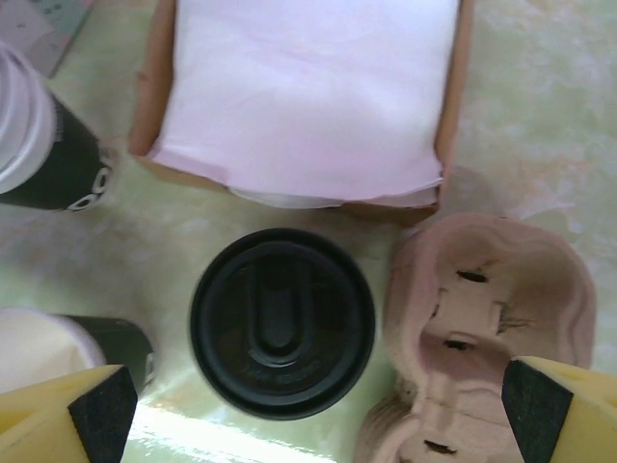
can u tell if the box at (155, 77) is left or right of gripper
left
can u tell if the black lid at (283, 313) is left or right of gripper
left
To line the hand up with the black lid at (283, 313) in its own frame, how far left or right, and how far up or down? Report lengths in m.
0.014 left, then 0.032 down
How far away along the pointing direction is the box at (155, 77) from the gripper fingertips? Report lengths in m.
0.211
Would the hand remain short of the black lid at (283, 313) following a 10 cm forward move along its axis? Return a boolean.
False
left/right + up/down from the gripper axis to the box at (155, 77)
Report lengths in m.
0.110 left, then 0.061 up
